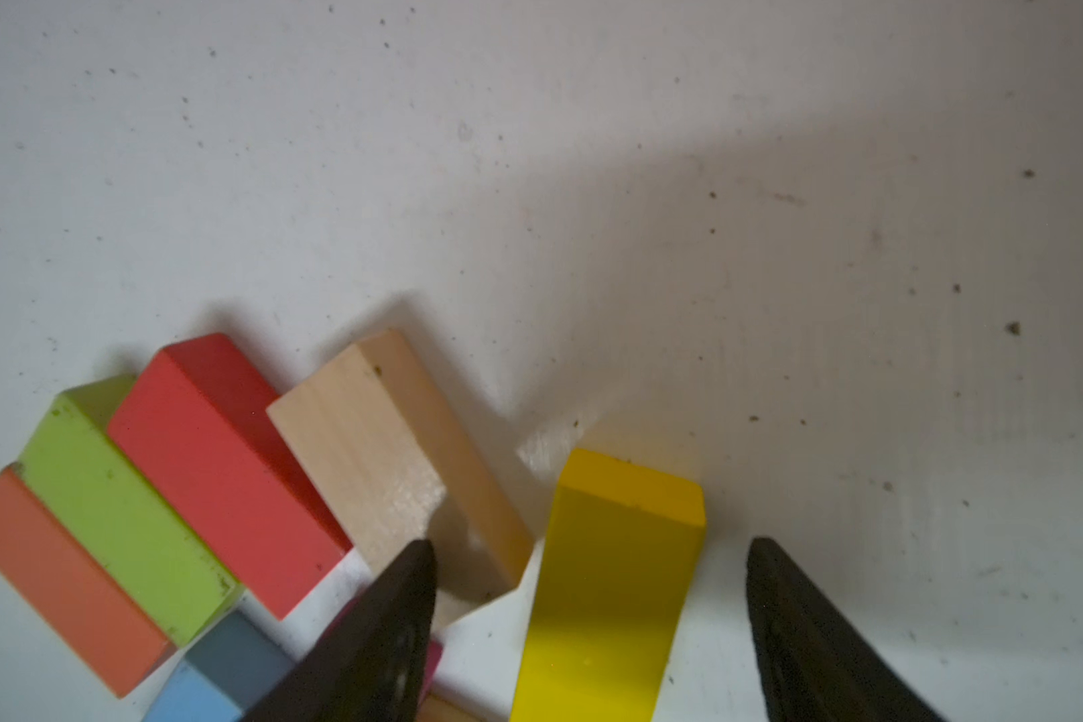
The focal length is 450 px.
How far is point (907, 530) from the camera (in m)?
0.10
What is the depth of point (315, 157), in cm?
10.1
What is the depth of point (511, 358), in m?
0.10
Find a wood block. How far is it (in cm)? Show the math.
Position in the image: (627, 516)
Endpoints: (538, 583), (679, 615)
Apparent span = √((679 - 538)² + (615 - 583)²) = 145 px
True span ≈ 2.9 cm
Distance = focal length · true span / apparent span = 450 · 2.9 / 145 = 9.0 cm
